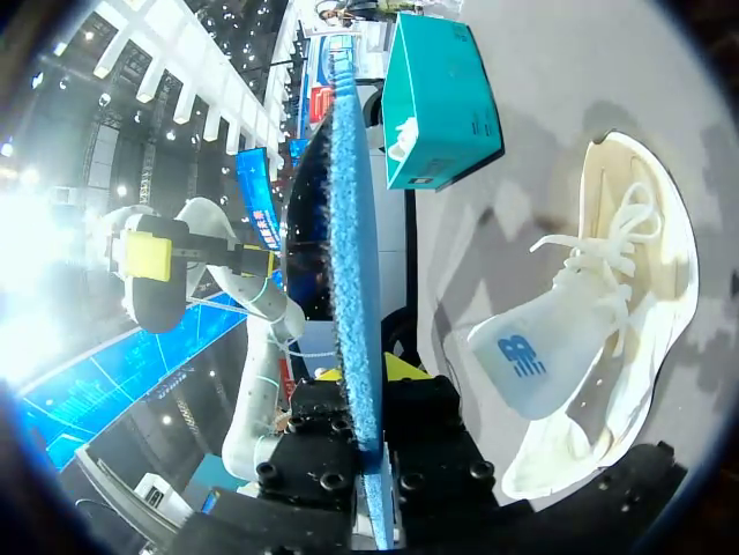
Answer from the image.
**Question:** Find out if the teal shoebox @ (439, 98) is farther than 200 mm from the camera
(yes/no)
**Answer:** yes

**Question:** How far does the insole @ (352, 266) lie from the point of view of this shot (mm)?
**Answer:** 51 mm

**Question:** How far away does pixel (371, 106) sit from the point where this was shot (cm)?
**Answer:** 236.5 cm

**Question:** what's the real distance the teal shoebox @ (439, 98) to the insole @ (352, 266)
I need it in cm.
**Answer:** 35.9 cm

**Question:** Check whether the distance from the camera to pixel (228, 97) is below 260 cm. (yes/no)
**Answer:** no

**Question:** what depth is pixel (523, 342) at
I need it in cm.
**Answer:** 9.5 cm

